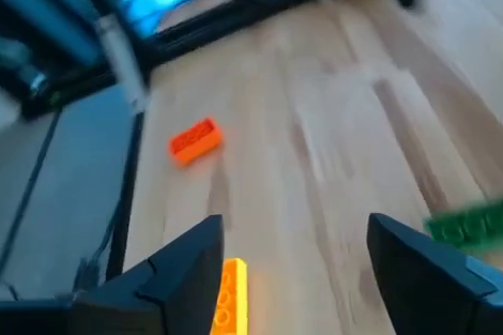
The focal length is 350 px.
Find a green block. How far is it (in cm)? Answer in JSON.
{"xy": [485, 226], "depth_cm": 25.1}
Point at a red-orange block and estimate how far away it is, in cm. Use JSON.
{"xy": [199, 139], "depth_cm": 41.9}
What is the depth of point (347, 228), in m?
0.310
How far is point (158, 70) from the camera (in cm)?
58.8
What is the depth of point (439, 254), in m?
0.076
